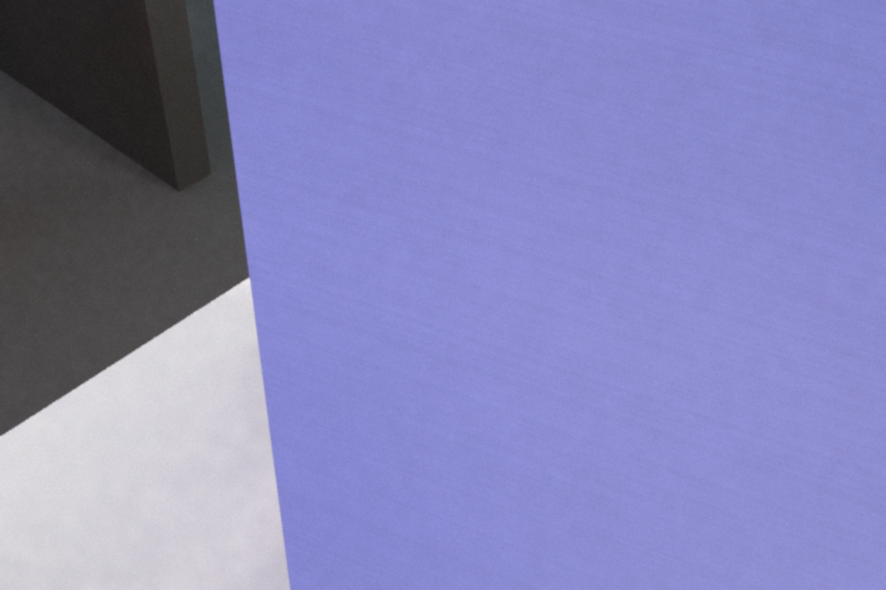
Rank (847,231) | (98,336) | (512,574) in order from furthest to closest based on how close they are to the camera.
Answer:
(98,336) → (512,574) → (847,231)

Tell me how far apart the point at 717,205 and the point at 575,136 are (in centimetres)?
3.2

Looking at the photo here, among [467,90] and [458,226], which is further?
[458,226]

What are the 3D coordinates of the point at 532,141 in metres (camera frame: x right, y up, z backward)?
(0.019, 0.032, -0.223)

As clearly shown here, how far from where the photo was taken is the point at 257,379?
2.163 ft

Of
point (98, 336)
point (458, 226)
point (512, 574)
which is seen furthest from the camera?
point (98, 336)

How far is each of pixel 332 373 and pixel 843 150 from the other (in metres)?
0.16

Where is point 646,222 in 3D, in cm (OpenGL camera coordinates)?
(4.3, 1.5, -22.4)

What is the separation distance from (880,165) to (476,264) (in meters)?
0.09

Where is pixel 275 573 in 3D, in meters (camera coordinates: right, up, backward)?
(-0.088, -0.147, -0.561)

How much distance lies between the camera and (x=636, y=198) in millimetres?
222

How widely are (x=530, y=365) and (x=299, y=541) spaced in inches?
5.77

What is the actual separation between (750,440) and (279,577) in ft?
1.19

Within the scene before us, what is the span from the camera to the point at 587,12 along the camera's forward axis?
199 millimetres

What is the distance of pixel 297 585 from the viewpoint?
1.303 feet

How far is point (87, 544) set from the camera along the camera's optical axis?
0.57 m

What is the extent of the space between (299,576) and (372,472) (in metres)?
0.09

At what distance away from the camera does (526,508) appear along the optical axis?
0.31m

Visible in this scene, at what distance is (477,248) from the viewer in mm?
249

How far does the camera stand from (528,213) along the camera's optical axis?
0.24m

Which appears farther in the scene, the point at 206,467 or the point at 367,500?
the point at 206,467

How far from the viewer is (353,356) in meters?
0.29

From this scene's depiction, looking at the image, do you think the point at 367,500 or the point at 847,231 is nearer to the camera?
the point at 847,231
